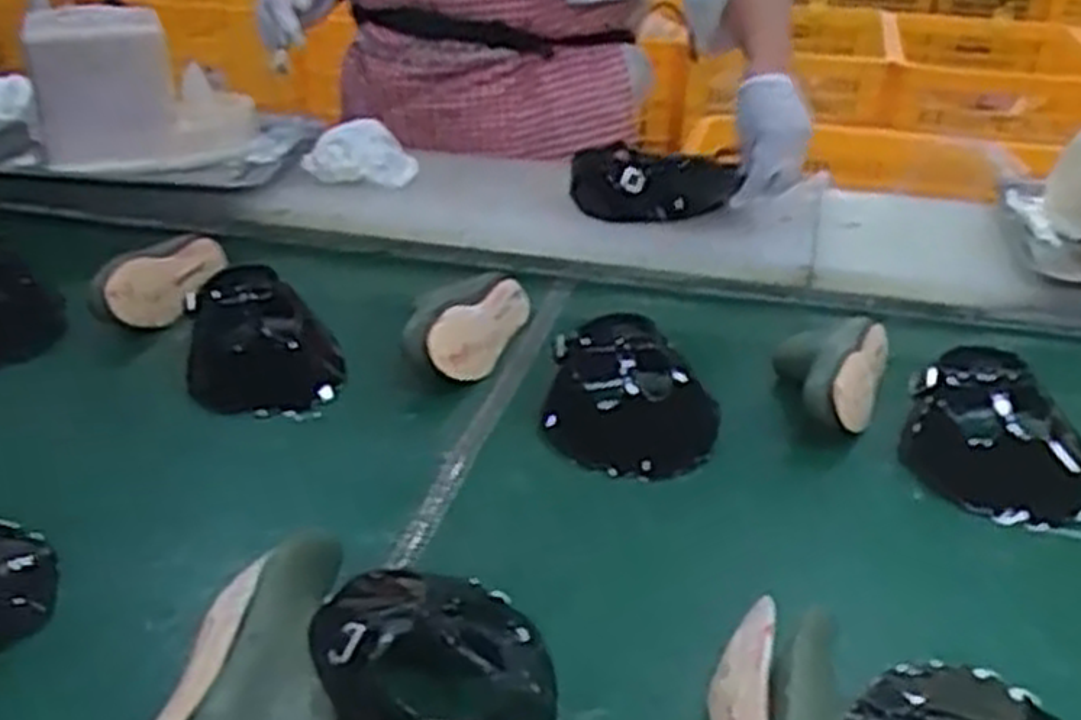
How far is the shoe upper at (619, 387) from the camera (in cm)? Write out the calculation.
Endpoints: (541, 407), (719, 408)
True size ~ 15.2 cm
Size in pixels = sqrt((719 - 541)**2 + (408 - 407)**2) = 178 px
Focal length ~ 1110 px
Depth = focal length * true size / size in pixels = 1110 * 15.2 / 178 = 94.8 cm
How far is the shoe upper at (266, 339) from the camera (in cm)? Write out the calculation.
Endpoints: (186, 364), (346, 364)
True size ~ 14.8 cm
Size in pixels = 346 - 186 = 160 px
Depth = focal length * true size / size in pixels = 1110 * 14.8 / 160 = 102.7 cm
